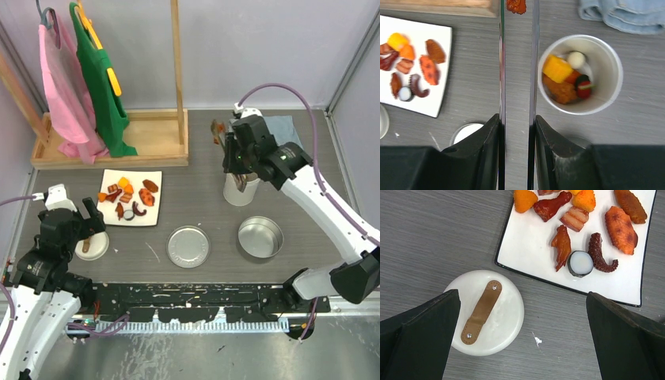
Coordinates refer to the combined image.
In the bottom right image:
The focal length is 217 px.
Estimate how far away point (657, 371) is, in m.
0.070
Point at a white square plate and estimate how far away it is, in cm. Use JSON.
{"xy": [537, 247], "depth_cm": 29.7}
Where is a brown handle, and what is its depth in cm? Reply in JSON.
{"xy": [484, 312], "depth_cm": 24.4}
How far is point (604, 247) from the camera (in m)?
0.320
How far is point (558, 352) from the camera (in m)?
0.297
